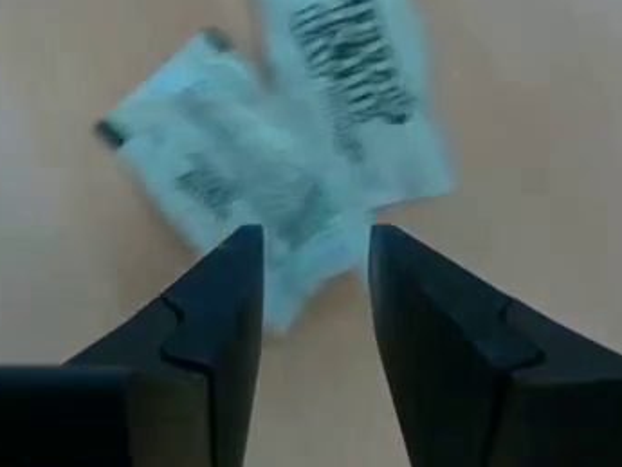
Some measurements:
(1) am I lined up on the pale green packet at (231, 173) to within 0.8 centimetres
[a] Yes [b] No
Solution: [b]
